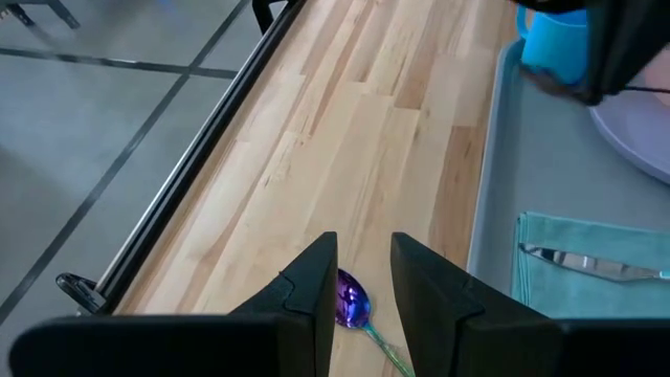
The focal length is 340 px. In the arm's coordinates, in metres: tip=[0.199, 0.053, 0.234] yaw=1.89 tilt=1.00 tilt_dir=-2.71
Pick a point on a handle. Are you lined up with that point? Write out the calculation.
Handle: at (392, 355)
Going straight down, the gripper lands at: (399, 370)
Offset right in the image ≈ -0.005 m
Offset up in the image ≈ 0.012 m
Image right, in the arm's axes = (cos(yaw), sin(yaw)) = (cos(1.89), sin(1.89)) = (-0.314, 0.949)
Image up, in the arm's axes = (-sin(yaw), cos(yaw)) = (-0.949, -0.314)
Move = offset right · image right + offset up · image up = -0.005 · (-0.314, 0.949) + 0.012 · (-0.949, -0.314) = (-0.010, -0.009) m
Target = tip + move = (0.199, 0.053) + (-0.010, -0.009) = (0.189, 0.044) m
Length of the move = √((-0.010)² + (-0.009)²) = 0.013 m
Lined up (within 0.02 m)? 0.013 < 0.02, so yes
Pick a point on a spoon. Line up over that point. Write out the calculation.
Spoon: at (354, 307)
Going straight down, the gripper lands at: (399, 370)
Offset right in the image ≈ -0.036 m
Offset up in the image ≈ 0.052 m
Image right, in the arm's axes = (cos(yaw), sin(yaw)) = (cos(1.89), sin(1.89)) = (-0.314, 0.949)
Image up, in the arm's axes = (-sin(yaw), cos(yaw)) = (-0.949, -0.314)
Move = offset right · image right + offset up · image up = -0.036 · (-0.314, 0.949) + 0.052 · (-0.949, -0.314) = (-0.038, -0.050) m
Target = tip + move = (0.199, 0.053) + (-0.038, -0.050) = (0.161, 0.003) m
Length of the move = √((-0.038)² + (-0.050)²) = 0.063 m
Lined up before the move (within 0.02 m)? 0.063 ≥ 0.02, so no
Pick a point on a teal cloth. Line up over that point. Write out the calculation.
Teal cloth: at (566, 293)
Going straight down, the gripper lands at: (399, 370)
Offset right in the image ≈ 0.155 m
Offset up in the image ≈ 0.054 m
Image right, in the arm's axes = (cos(yaw), sin(yaw)) = (cos(1.89), sin(1.89)) = (-0.314, 0.949)
Image up, in the arm's axes = (-sin(yaw), cos(yaw)) = (-0.949, -0.314)
Move = offset right · image right + offset up · image up = 0.155 · (-0.314, 0.949) + 0.054 · (-0.949, -0.314) = (-0.100, 0.130) m
Target = tip + move = (0.199, 0.053) + (-0.100, 0.130) = (0.099, 0.183) m
Length of the move = √((-0.100)² + 0.130²) = 0.164 m
Lined up before the move (within 0.02 m)? 0.164 ≥ 0.02, so no
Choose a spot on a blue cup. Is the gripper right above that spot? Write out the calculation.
Blue cup: at (557, 36)
Going straight down, the gripper lands at: (399, 370)
Offset right in the image ≈ 0.214 m
Offset up in the image ≈ 0.313 m
Image right, in the arm's axes = (cos(yaw), sin(yaw)) = (cos(1.89), sin(1.89)) = (-0.314, 0.949)
Image up, in the arm's axes = (-sin(yaw), cos(yaw)) = (-0.949, -0.314)
Move = offset right · image right + offset up · image up = 0.214 · (-0.314, 0.949) + 0.313 · (-0.949, -0.314) = (-0.364, 0.105) m
Target = tip + move = (0.199, 0.053) + (-0.364, 0.105) = (-0.165, 0.158) m
Length of the move = √((-0.364)² + 0.105²) = 0.379 m
Lined up (within 0.02 m)? 0.379 ≥ 0.02, so no
